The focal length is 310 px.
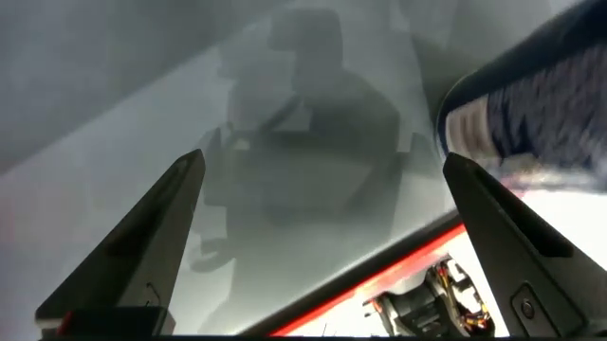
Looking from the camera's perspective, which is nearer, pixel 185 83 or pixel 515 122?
pixel 515 122

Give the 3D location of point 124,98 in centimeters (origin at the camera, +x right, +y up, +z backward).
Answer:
(-9.9, 4.3, -17.3)

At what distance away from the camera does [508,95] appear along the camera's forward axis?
0.107m

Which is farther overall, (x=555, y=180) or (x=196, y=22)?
(x=196, y=22)

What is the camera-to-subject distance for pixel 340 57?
0.168m

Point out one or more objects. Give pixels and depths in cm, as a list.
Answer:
- blue can (531, 104): 9.6 cm

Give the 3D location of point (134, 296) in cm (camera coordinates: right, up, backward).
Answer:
(-4.1, -3.0, -7.5)

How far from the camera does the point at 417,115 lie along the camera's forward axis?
166 millimetres

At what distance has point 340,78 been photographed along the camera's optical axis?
168 millimetres

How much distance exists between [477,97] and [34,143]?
0.754 ft

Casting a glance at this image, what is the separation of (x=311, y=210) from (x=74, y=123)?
142mm

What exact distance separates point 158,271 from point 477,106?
133 mm

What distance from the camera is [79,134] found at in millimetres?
174

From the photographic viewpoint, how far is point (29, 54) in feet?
0.579

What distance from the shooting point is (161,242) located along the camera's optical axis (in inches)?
3.58

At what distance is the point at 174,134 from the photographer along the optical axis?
0.171 metres

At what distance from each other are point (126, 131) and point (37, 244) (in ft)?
0.266
